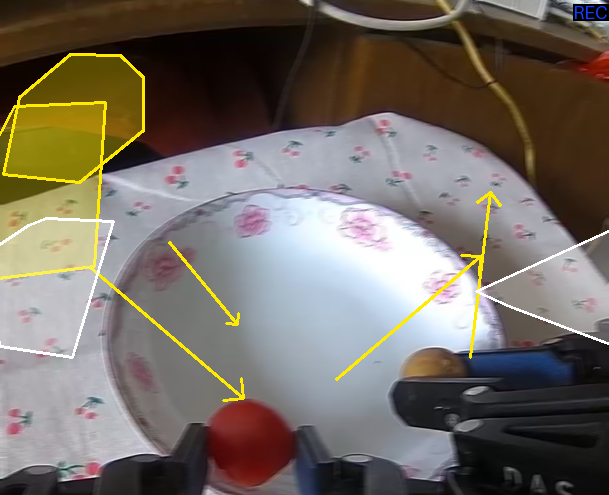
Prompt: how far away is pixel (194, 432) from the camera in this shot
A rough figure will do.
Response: About 13 cm

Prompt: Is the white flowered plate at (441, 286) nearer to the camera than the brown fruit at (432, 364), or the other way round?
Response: The brown fruit

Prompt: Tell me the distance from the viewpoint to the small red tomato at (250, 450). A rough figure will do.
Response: About 13 cm

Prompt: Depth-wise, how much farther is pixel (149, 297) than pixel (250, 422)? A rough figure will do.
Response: About 8 cm

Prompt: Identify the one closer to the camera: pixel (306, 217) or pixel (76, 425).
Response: Pixel (76, 425)

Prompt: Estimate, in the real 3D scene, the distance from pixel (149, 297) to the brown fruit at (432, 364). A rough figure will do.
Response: About 13 cm

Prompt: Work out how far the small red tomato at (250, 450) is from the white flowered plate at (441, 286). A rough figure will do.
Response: About 15 cm

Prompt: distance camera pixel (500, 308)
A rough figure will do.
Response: About 28 cm

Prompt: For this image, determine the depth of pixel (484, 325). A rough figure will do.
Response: About 23 cm

